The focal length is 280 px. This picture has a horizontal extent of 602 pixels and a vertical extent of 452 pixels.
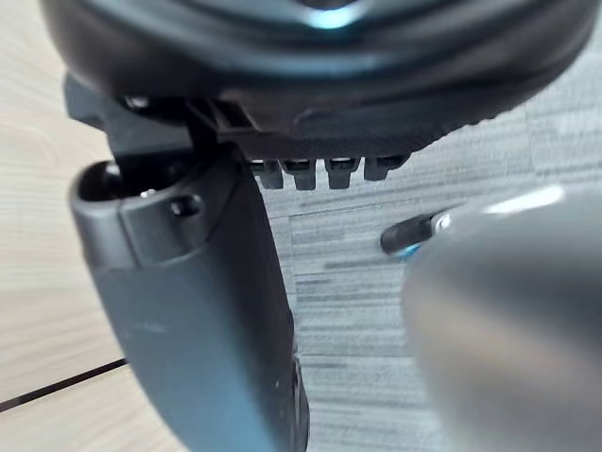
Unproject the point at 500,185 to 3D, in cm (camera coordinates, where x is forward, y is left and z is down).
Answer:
(52.2, -37.1, -7.5)

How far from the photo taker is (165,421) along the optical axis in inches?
2.46

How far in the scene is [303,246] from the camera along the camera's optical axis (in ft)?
2.119

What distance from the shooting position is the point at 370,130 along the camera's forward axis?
6.2cm

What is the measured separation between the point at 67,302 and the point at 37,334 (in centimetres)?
3.9

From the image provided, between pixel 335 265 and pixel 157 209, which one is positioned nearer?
pixel 157 209

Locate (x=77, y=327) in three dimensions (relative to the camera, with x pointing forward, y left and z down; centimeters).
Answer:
(32.1, 25.0, 11.4)

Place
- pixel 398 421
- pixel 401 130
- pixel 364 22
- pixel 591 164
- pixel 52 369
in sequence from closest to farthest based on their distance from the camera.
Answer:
pixel 364 22
pixel 401 130
pixel 52 369
pixel 591 164
pixel 398 421

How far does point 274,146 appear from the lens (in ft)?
0.230

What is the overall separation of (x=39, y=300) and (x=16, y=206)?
0.320ft

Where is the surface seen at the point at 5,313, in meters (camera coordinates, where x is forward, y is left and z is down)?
(0.276, 0.288, 0.085)

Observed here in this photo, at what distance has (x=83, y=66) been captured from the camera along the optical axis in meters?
0.045

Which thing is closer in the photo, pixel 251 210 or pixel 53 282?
pixel 251 210

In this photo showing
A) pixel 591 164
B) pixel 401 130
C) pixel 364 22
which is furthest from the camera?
pixel 591 164

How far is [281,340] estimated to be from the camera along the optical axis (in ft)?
0.230

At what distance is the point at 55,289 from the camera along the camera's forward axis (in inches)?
12.12

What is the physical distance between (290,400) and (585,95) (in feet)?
2.338

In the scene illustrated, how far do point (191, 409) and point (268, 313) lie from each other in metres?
0.026

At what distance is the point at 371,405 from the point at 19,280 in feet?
2.001

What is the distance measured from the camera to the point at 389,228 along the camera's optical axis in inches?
22.76

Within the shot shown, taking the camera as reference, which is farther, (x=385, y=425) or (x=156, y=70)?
(x=385, y=425)

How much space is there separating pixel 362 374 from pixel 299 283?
0.232m

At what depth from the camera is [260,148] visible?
7.1cm
